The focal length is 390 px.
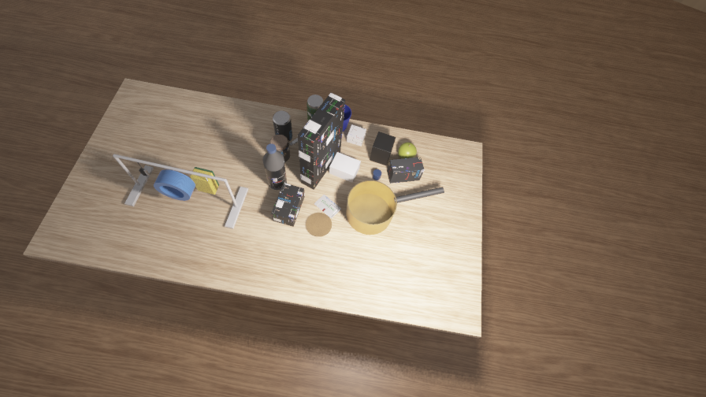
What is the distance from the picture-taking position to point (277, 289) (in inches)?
49.46

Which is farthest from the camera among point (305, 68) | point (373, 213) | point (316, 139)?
point (305, 68)

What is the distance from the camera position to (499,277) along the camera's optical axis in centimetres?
207.4

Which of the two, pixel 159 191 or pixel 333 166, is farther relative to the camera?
pixel 333 166

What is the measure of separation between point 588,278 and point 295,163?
1.73m

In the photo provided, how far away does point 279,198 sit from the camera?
4.369 feet

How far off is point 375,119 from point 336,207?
1223 millimetres

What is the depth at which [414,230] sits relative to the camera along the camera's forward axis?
1390mm

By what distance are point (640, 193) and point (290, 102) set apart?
225.6cm

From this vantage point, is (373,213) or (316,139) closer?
(316,139)

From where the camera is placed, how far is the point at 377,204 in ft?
4.66

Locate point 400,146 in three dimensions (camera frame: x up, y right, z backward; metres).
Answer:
(0.197, 0.182, -1.485)

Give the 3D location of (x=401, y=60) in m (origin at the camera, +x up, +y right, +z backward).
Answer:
(0.974, 0.341, -2.739)

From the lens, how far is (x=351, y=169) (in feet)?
4.66

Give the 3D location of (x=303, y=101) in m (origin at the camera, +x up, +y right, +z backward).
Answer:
(0.626, -0.317, -2.502)

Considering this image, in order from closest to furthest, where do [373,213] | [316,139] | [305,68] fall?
[316,139] < [373,213] < [305,68]

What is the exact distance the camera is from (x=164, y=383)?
5.654 feet

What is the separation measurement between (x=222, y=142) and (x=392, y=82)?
1499mm

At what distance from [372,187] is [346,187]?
0.11m

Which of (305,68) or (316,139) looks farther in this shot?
(305,68)

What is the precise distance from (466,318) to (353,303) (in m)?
0.37

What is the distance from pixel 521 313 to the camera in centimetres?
199.7

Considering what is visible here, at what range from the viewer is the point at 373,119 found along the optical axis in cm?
248.3
